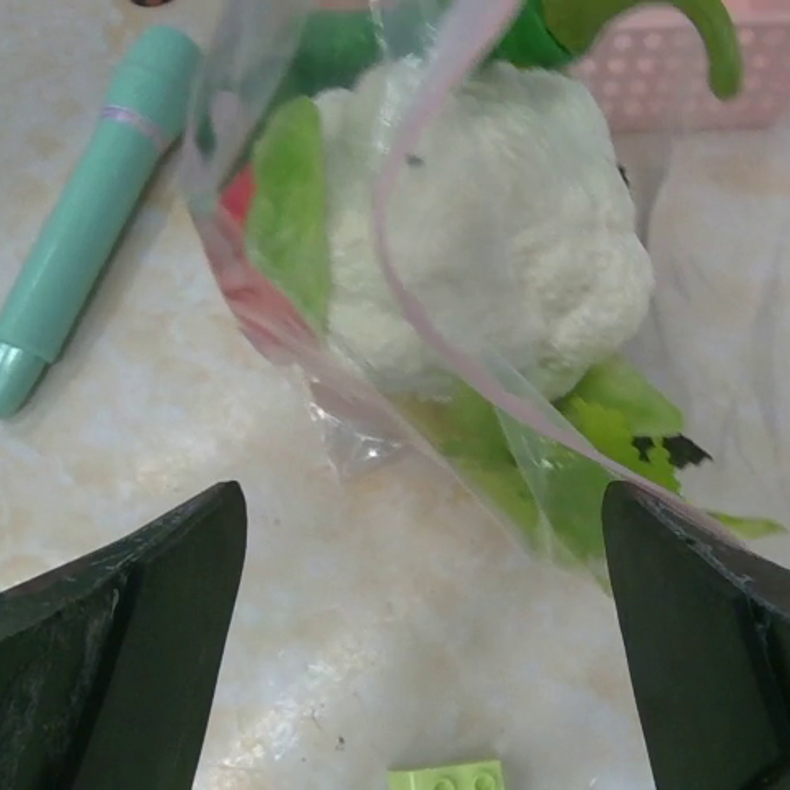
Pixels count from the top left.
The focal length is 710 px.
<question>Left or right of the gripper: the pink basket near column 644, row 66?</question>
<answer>Right.</answer>
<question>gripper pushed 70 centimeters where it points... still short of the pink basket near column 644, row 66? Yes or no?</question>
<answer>No.</answer>
